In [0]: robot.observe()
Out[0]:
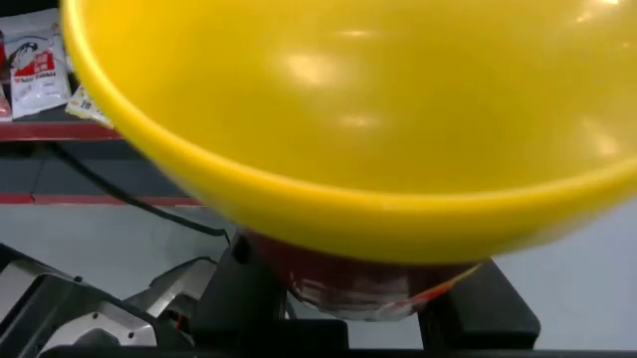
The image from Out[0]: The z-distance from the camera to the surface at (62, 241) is 45.7 inches.
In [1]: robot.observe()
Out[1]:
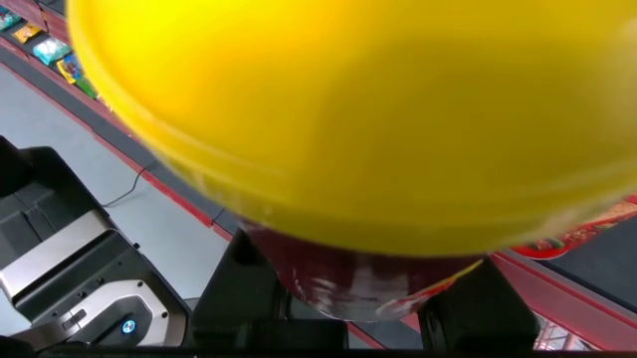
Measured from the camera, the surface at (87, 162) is 60.4 inches away.
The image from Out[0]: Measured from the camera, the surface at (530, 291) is 39.7 inches away.
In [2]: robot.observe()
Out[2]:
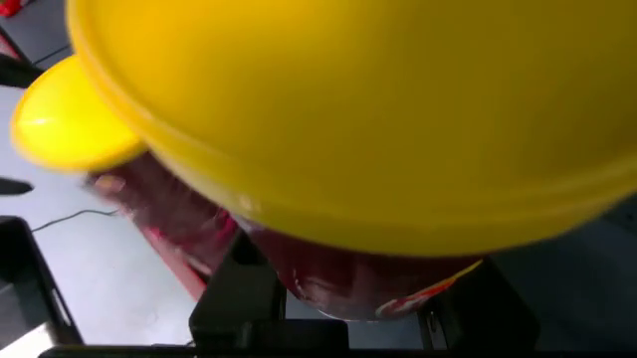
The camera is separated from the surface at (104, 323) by 47.1 inches.
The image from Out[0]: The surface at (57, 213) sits 46.5 inches from the camera.
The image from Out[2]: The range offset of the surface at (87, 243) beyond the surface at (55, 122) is 48.8 inches.
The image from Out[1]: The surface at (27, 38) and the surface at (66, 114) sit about 18.2 inches from each other.
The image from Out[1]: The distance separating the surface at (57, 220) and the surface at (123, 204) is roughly 42.6 inches.
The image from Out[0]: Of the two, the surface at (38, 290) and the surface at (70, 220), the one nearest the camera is the surface at (38, 290).
